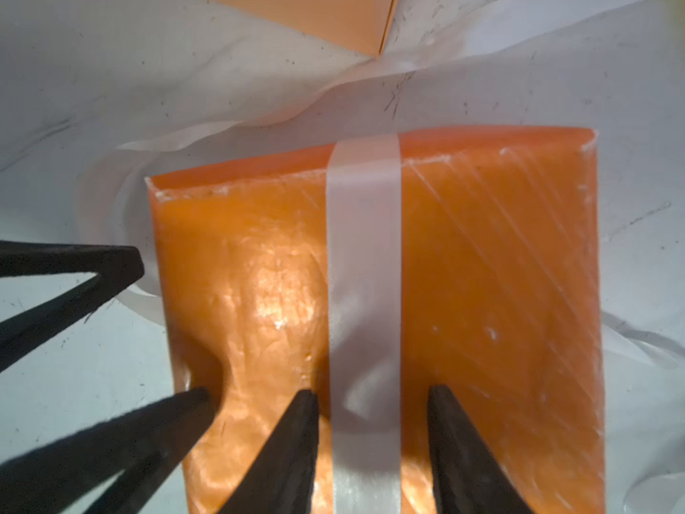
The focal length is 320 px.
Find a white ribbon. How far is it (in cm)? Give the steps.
Position in the image: (363, 170)
Edge pixels: (329, 325), (400, 325)
Size in the image = 400 - 329 = 71 px
True size ≈ 2.0 cm
Depth = focal length · true size / size in the image = 320 · 2.0 / 71 = 9.0 cm
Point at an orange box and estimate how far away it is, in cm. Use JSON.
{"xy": [500, 186], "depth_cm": 8.7}
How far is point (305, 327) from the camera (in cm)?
9.4
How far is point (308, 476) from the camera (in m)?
0.086
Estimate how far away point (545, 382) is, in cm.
9.1
